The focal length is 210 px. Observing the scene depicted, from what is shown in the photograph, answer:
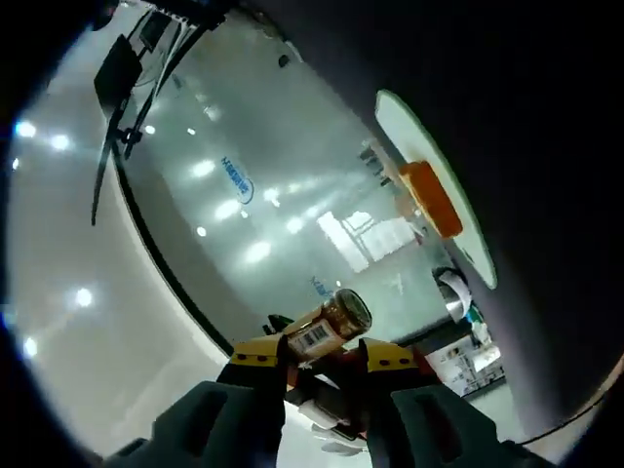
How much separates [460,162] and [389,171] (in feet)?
1.910

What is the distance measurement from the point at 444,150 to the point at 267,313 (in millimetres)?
1070

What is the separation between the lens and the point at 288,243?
0.855 metres

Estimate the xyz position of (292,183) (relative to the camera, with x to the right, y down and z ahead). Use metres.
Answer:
(-0.120, -0.216, 0.773)

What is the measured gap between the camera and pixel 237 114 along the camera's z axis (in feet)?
2.405

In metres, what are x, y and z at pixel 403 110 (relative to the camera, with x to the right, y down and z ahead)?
(0.075, -0.121, 0.156)

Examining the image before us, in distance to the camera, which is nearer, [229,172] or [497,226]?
[497,226]

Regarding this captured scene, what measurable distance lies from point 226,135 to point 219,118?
0.108m

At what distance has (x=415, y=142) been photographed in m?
0.202

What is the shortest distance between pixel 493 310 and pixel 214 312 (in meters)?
1.406

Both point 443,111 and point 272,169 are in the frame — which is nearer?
point 443,111

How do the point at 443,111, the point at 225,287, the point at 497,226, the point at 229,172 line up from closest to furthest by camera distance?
the point at 443,111, the point at 497,226, the point at 229,172, the point at 225,287

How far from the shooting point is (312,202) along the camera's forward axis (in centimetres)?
77.6

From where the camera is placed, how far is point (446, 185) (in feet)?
0.647

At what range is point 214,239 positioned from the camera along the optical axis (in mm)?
966

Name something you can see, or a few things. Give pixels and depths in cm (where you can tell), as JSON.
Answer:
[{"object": "dark table", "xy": [546, 146]}, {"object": "white plate", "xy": [414, 136], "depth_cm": 18.7}]

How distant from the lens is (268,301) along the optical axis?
3.238 ft

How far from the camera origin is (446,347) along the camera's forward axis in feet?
2.502
